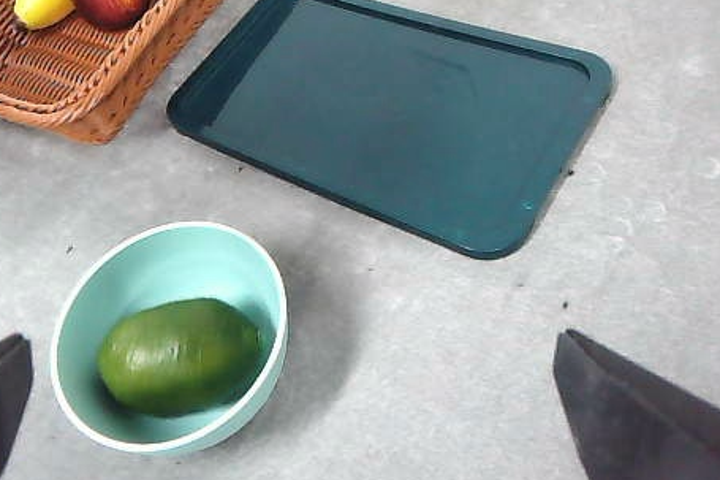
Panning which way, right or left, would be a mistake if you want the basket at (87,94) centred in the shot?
right
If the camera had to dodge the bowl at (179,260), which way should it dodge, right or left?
right
